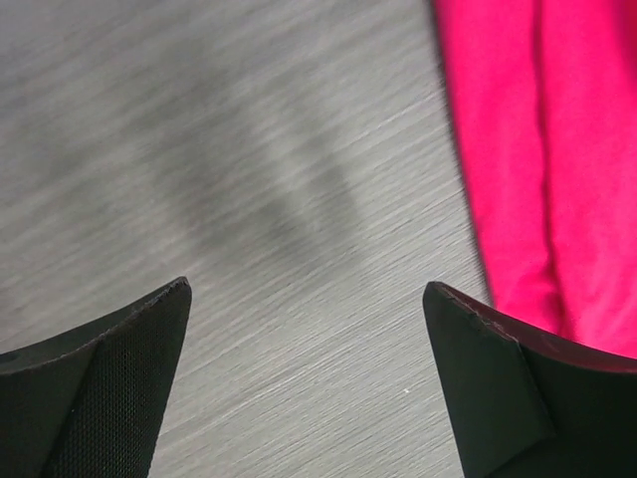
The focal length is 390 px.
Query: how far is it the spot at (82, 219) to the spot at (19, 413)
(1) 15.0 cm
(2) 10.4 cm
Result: 1
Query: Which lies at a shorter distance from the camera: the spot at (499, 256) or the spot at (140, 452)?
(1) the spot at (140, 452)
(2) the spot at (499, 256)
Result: 1
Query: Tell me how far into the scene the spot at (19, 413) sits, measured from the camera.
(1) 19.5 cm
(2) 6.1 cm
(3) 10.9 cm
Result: 2
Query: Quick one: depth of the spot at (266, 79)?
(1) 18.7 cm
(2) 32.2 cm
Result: 1
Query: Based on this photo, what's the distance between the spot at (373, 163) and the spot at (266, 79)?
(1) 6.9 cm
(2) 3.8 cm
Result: 1
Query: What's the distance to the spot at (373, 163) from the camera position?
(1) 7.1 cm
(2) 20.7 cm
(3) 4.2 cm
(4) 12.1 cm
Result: 2
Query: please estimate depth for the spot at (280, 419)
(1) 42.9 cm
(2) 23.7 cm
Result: 2
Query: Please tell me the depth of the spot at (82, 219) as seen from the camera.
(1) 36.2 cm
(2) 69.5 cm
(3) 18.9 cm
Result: 3
